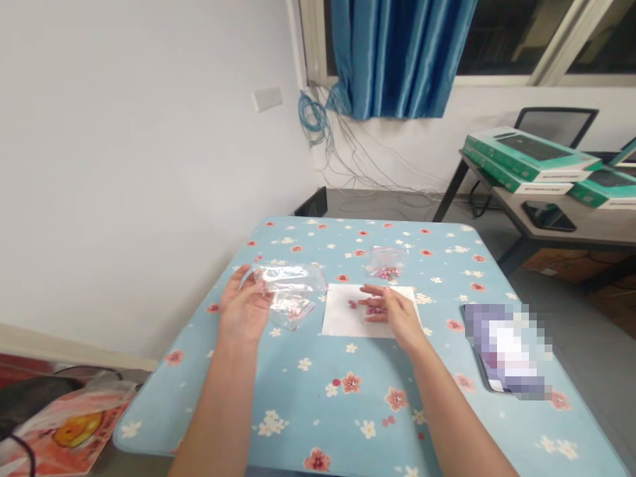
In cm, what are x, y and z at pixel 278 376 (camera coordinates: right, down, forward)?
(-5.6, 26.8, 32.6)

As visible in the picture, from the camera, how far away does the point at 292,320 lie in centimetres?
38.7

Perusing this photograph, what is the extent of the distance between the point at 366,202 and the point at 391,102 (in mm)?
927

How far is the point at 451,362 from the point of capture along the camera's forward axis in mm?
313

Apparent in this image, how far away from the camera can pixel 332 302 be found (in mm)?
420

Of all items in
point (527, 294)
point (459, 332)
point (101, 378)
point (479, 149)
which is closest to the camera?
point (459, 332)

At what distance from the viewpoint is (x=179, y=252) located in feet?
2.18

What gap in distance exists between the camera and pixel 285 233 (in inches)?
24.48

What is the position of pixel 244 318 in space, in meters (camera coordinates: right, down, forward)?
(-0.097, 0.142, 0.307)

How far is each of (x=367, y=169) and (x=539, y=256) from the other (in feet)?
5.06

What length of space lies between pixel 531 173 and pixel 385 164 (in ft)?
5.00

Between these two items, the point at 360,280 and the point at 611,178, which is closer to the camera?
the point at 360,280

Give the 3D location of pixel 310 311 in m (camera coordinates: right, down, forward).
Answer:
(-0.012, 0.172, 0.397)

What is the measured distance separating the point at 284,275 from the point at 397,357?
0.24m

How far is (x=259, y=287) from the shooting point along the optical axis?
1.023 ft

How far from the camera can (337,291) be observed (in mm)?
439

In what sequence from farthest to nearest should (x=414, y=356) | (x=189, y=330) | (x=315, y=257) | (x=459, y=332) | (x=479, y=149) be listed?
(x=479, y=149) > (x=315, y=257) > (x=189, y=330) > (x=459, y=332) > (x=414, y=356)

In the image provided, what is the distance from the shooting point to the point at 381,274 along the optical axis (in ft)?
1.51

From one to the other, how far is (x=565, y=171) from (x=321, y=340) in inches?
32.93

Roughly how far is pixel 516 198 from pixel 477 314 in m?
0.51

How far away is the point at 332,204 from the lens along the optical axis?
1998 mm

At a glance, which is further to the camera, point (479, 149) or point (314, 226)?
point (479, 149)

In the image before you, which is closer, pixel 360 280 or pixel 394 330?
pixel 394 330
